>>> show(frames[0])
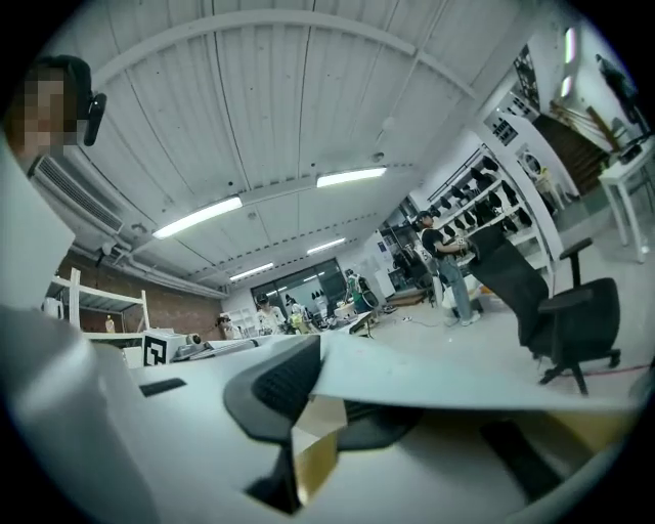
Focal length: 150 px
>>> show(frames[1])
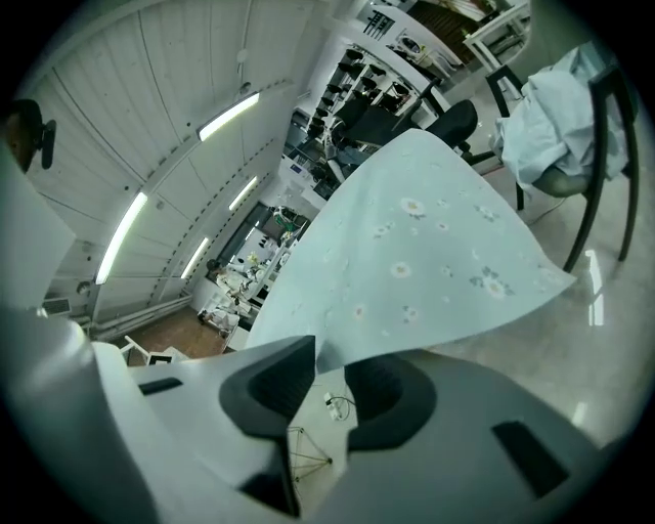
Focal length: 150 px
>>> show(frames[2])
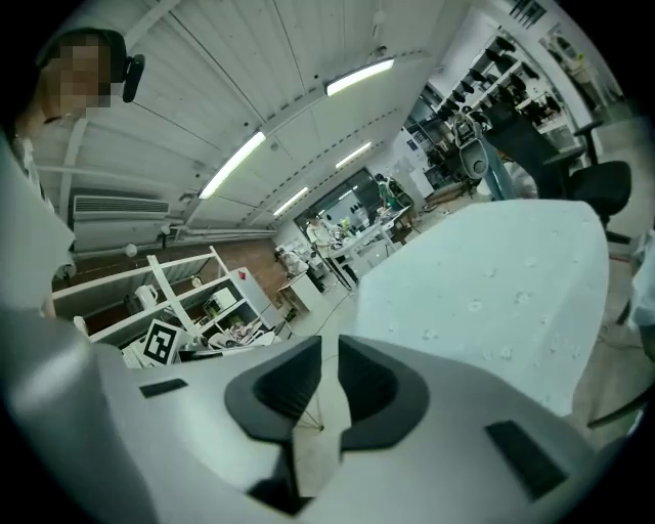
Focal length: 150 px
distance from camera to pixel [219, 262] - 212 centimeters
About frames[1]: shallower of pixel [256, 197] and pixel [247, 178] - Pixel [247, 178]
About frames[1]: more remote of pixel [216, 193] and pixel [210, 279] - Pixel [210, 279]
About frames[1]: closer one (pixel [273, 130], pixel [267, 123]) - Pixel [267, 123]
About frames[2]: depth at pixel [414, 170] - 442 centimeters
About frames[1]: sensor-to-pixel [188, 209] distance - 244 centimeters
